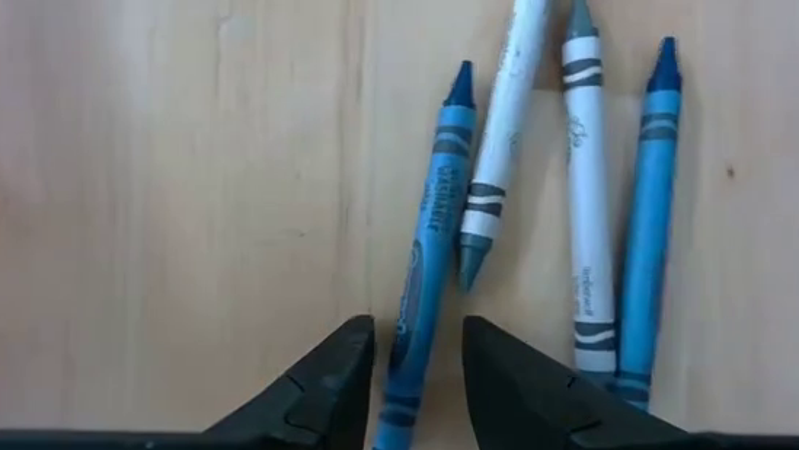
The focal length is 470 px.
Horizontal and vertical move so the jaws point at the blue crayon near <447, 181>?
Answer:
5 mm to the right, 36 mm up.
